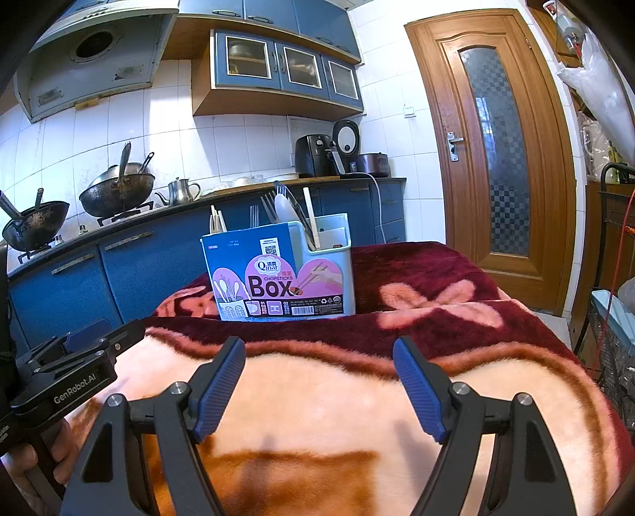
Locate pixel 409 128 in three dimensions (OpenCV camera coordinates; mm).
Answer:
(591, -948, 1288)

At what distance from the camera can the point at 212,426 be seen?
2.70 inches

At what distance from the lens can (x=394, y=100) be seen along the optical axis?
1.263 metres

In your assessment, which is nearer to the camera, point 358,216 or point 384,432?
point 384,432

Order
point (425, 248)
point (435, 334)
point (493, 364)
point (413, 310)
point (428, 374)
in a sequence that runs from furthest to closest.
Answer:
1. point (425, 248)
2. point (413, 310)
3. point (435, 334)
4. point (493, 364)
5. point (428, 374)

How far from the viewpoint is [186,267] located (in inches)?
26.16

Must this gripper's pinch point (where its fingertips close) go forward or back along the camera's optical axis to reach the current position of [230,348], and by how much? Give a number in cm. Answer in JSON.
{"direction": "back", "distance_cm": 3.0}

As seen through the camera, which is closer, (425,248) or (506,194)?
(425,248)

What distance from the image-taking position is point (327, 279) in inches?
10.82

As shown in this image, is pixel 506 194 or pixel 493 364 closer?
pixel 493 364

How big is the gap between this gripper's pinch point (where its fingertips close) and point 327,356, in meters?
0.090

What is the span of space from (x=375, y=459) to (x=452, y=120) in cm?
157.6

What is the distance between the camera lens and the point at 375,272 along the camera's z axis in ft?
1.314

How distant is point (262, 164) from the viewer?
1.325 metres

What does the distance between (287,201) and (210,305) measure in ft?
0.747

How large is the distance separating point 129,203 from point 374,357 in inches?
35.15

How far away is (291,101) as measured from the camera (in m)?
1.119

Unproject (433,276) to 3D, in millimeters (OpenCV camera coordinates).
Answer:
(176, 1, 345)

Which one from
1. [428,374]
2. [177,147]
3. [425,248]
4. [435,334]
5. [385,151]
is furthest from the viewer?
[385,151]

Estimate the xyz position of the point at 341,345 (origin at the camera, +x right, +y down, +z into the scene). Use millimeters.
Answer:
(22, 66, 224)

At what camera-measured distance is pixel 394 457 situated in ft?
0.344

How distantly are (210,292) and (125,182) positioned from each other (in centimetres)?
55.7

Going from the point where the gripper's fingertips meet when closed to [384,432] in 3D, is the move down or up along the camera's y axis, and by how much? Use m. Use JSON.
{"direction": "down", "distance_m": 0.062}

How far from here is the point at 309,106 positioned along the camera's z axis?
4.079 ft

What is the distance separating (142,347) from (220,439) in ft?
0.683

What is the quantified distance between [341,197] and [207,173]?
71.1cm

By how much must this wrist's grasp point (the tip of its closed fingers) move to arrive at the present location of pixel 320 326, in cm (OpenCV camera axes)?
(0.2, 2.0, 13.5)
